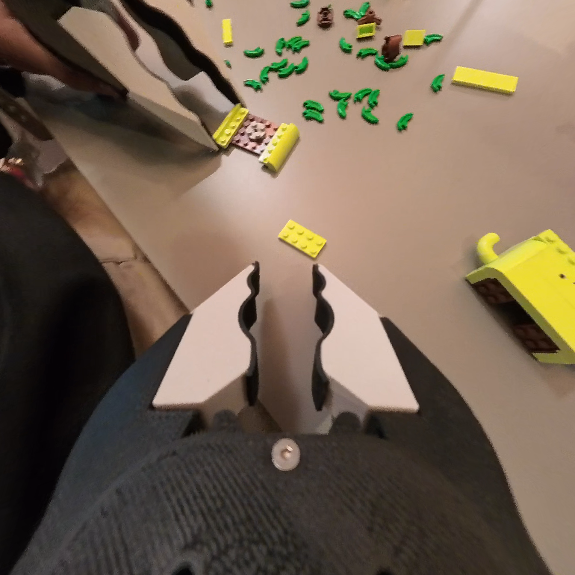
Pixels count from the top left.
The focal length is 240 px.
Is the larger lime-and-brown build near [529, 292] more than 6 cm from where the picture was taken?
Yes
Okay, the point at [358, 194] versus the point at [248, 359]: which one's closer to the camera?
The point at [248, 359]
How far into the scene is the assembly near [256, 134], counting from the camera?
Approx. 20.2 cm
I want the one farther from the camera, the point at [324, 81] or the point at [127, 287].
The point at [324, 81]
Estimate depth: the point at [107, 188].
Approx. 20.1 cm
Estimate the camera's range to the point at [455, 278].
Approx. 16.4 cm
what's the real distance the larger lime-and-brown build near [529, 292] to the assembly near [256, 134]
Approx. 21.7 cm
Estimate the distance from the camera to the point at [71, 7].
Approx. 13.9 cm
